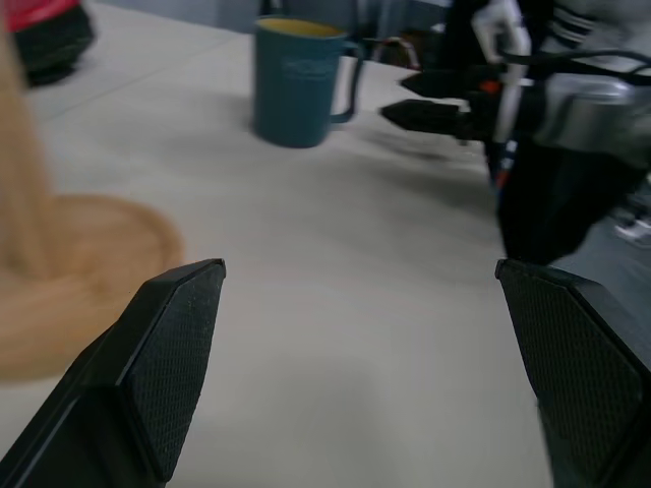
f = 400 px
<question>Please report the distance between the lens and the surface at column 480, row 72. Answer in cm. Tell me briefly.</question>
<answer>From the viewpoint of this photo, the surface at column 480, row 72 is 32.3 cm away.</answer>
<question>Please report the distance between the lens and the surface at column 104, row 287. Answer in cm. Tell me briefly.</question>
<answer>From the viewpoint of this photo, the surface at column 104, row 287 is 19.7 cm away.</answer>
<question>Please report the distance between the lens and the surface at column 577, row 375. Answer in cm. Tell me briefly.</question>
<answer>From the viewpoint of this photo, the surface at column 577, row 375 is 7.0 cm away.</answer>
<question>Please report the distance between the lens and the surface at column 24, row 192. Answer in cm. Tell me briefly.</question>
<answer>From the viewpoint of this photo, the surface at column 24, row 192 is 16.7 cm away.</answer>
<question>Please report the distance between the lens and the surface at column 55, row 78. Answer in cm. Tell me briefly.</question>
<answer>From the viewpoint of this photo, the surface at column 55, row 78 is 41.0 cm away.</answer>
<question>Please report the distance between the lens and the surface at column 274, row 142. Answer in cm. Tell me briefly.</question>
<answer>From the viewpoint of this photo, the surface at column 274, row 142 is 37.0 cm away.</answer>
